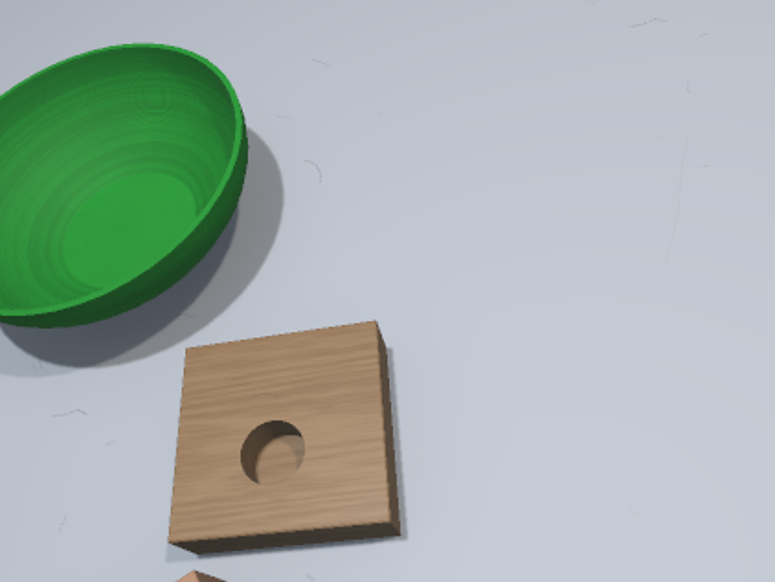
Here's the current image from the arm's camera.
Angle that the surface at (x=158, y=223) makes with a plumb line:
90 degrees
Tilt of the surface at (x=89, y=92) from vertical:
27 degrees
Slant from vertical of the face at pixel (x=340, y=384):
90 degrees
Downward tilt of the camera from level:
56 degrees
